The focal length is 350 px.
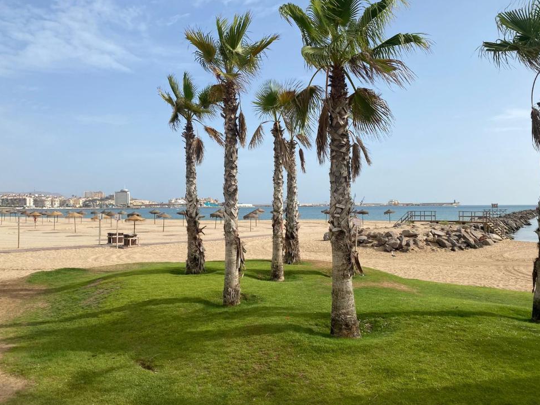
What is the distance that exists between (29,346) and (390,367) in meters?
6.76

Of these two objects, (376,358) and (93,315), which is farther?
(93,315)

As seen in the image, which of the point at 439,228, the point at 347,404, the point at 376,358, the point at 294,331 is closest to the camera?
the point at 347,404

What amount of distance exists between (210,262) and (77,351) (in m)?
9.73

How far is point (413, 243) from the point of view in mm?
25654

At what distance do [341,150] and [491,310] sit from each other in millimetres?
4948

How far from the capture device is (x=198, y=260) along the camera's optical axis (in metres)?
13.0

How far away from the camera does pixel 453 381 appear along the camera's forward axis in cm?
477

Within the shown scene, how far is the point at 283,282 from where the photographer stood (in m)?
11.5

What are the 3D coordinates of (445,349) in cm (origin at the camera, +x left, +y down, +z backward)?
(-281, 235, -566)

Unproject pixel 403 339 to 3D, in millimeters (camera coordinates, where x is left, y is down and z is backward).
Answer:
(-2281, 2354, -6049)

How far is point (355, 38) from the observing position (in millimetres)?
6164

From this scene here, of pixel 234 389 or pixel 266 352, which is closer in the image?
pixel 234 389

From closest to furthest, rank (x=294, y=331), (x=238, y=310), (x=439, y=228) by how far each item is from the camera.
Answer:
(x=294, y=331), (x=238, y=310), (x=439, y=228)

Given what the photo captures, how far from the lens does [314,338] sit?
6.18 m

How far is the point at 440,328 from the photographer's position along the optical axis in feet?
21.1

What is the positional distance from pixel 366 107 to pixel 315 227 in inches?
1856

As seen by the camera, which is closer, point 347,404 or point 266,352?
point 347,404

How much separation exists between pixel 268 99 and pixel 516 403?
456 inches

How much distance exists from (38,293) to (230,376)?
931 cm

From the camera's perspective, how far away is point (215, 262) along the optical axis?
622 inches

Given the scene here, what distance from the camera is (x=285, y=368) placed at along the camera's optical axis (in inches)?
209

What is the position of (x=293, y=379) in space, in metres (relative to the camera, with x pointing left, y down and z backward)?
(-0.33, 2.53, -5.02)
